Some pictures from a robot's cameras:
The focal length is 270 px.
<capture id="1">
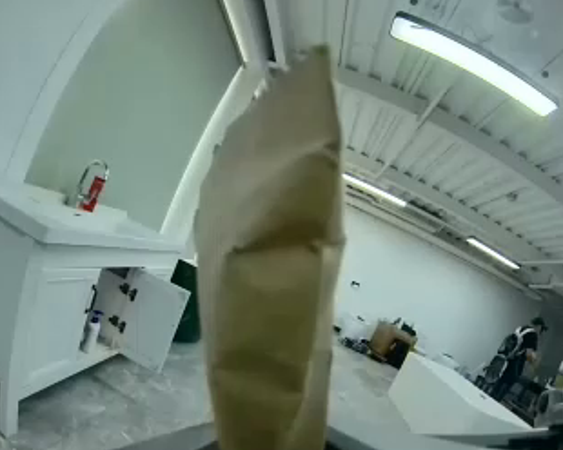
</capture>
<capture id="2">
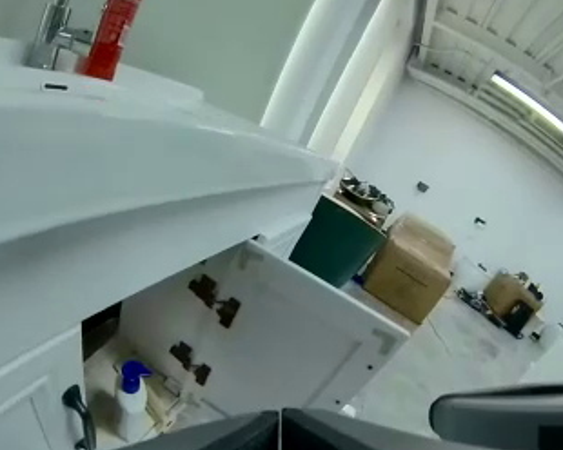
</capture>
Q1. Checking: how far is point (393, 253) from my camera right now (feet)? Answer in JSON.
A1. {"estimate_ft": 6.8}

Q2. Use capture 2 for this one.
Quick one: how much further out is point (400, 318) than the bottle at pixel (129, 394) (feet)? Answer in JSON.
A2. {"estimate_ft": 5.3}

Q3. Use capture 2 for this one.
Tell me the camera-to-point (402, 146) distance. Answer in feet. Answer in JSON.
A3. {"estimate_ft": 14.1}

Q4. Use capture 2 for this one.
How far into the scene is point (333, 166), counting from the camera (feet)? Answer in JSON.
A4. {"estimate_ft": 2.0}

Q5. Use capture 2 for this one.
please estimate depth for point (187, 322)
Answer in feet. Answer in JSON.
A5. {"estimate_ft": 1.6}

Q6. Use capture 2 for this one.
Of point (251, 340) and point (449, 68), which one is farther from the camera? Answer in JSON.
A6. {"estimate": "point (449, 68)"}

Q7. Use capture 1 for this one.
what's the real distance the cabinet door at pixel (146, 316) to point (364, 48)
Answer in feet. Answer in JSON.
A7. {"estimate_ft": 9.1}

